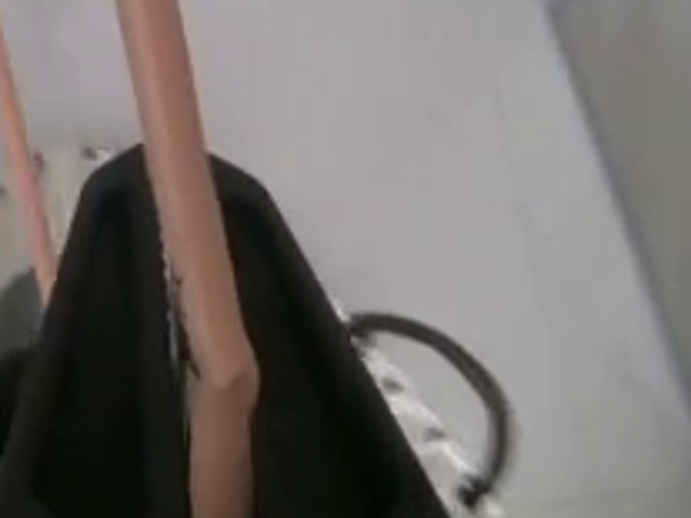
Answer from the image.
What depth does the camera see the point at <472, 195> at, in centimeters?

~138.8 cm.

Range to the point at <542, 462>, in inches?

~51.4 in.

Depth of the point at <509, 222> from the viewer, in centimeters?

~139.6 cm.

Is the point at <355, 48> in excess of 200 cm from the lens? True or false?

False.

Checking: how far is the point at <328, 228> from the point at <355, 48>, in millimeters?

~252 mm.

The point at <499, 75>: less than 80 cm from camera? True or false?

False.

